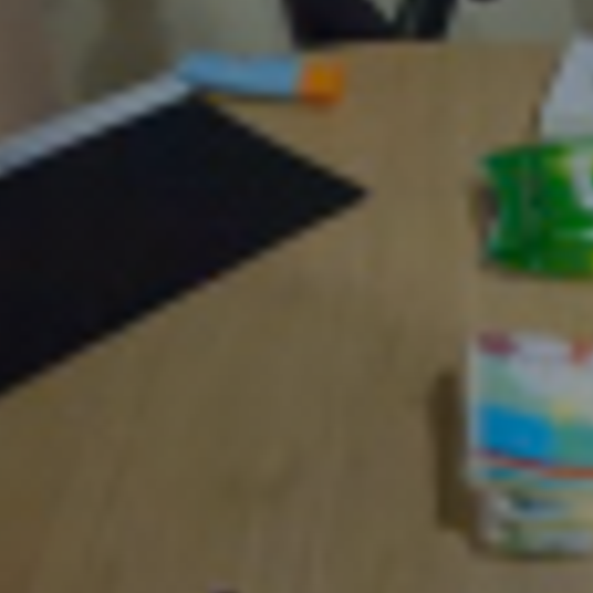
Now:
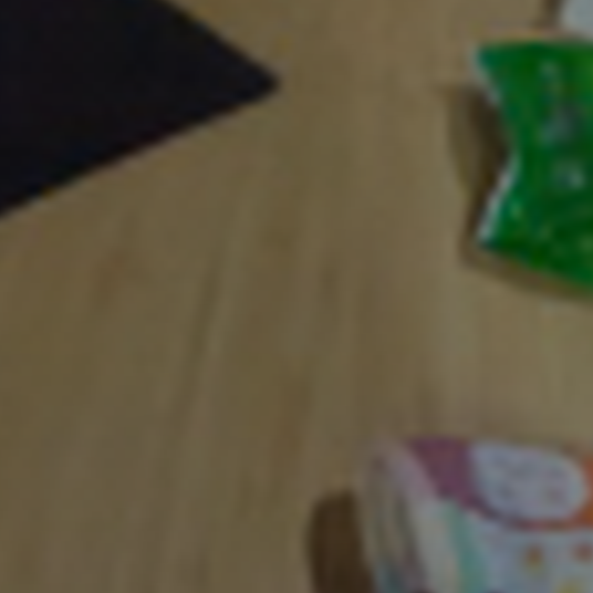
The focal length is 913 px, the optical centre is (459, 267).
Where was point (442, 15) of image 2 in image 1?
[464, 141]
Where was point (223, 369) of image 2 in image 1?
[356, 325]
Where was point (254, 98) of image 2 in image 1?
[355, 201]
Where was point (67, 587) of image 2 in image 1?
[290, 413]
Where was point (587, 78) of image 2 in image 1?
[544, 163]
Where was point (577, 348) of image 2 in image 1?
[541, 302]
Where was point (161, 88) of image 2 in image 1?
[302, 202]
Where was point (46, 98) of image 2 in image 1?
[238, 214]
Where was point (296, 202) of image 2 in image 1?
[385, 251]
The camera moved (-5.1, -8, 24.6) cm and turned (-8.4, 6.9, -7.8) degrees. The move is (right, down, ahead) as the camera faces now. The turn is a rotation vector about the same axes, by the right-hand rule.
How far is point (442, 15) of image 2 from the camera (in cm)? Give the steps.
In image 1: (464, 141)
Lens distortion: too large to triangulate
Depth ≈ 42.8 cm
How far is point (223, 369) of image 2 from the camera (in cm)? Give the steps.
In image 1: (356, 325)
Lens distortion: too large to triangulate
Depth ≈ 24.5 cm
